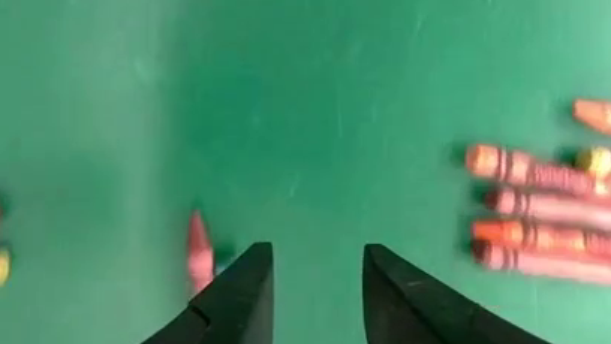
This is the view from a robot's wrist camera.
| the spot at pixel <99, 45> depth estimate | 14.0 cm |
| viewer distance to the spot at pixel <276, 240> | 16.2 cm |
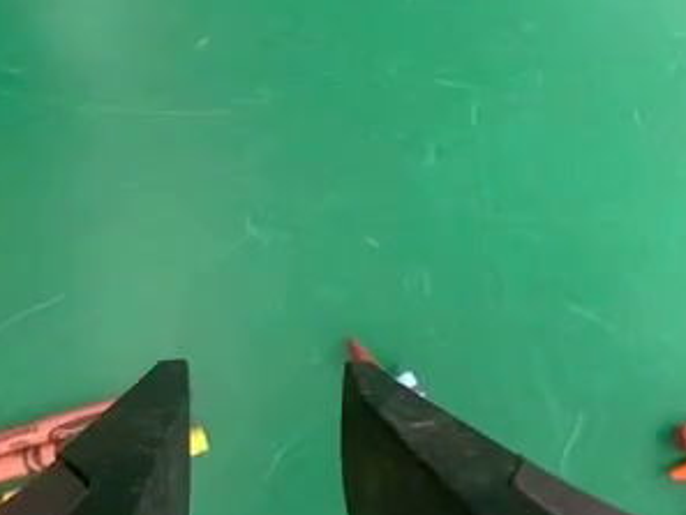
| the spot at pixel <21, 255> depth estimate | 25.5 cm |
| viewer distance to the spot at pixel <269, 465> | 24.7 cm |
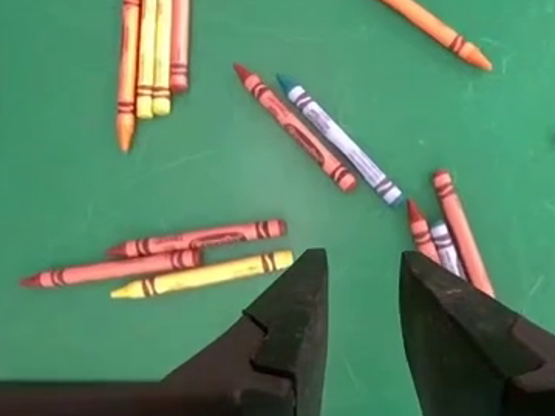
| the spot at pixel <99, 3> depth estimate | 28.5 cm |
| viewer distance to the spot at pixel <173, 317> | 25.9 cm |
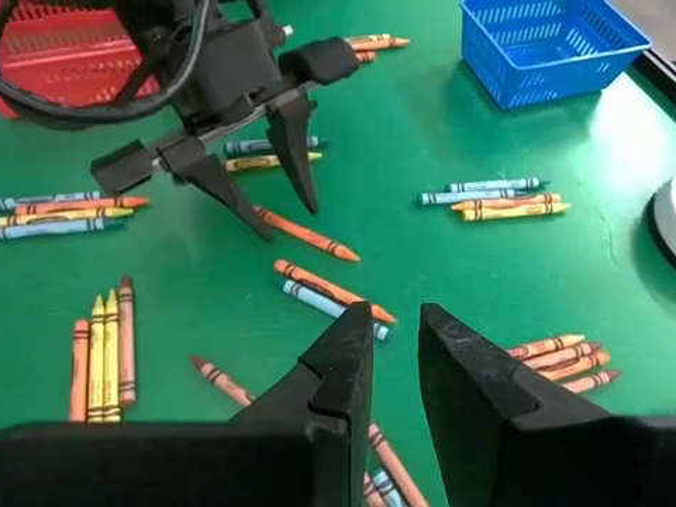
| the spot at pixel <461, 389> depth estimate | 7.7 cm |
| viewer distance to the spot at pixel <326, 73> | 30.0 cm |
